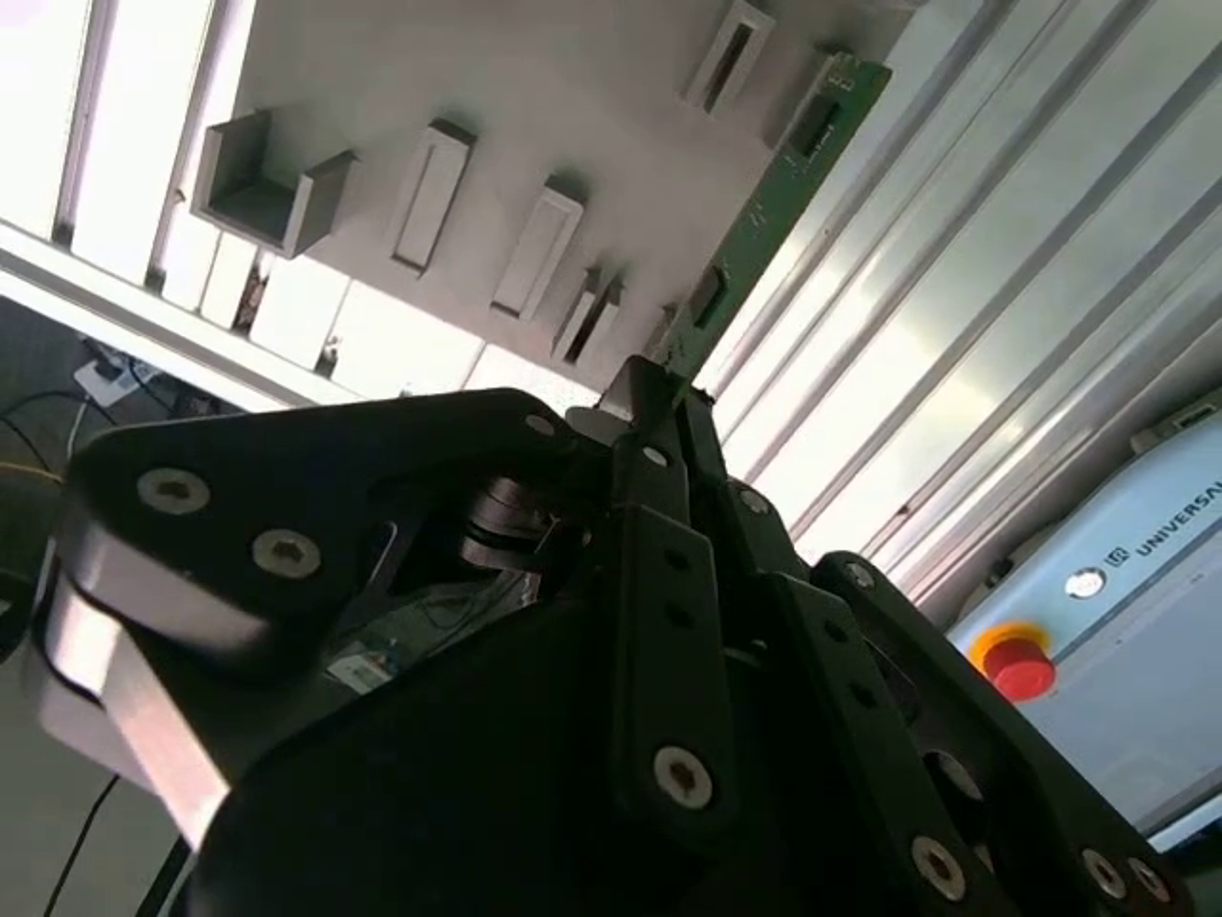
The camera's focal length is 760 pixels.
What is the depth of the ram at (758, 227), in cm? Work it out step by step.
Real size ≈ 7.0 cm
Edge pixels: (666, 368), (867, 61)
Apparent size = √((867 - 666)² + (368 - 61)²) = 367 px
Distance = focal length · real size / apparent size = 760 · 7.0 / 367 = 14.5 cm
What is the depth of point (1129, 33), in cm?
26.0
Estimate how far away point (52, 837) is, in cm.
147.5
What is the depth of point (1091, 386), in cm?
33.0
